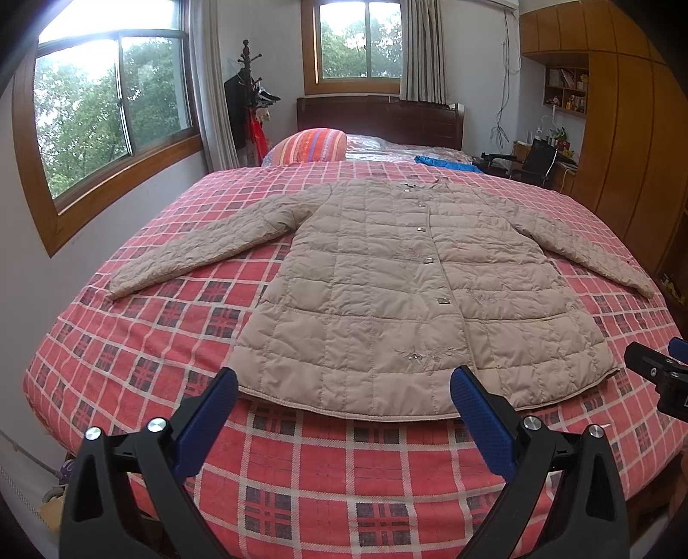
> How far are the surface at <330, 170> and the surface at <432, 176> from each other?
About 30.6cm
> Point to the striped orange pillow, then give the depth in centimeters.
<314, 146>, 143.9cm
> Give a pixel on a red plaid cover, and its distance along the optical axis in centimeters.
<327, 473>, 18.2cm
> Do you have the dark headboard in sight? Yes or no?
Yes
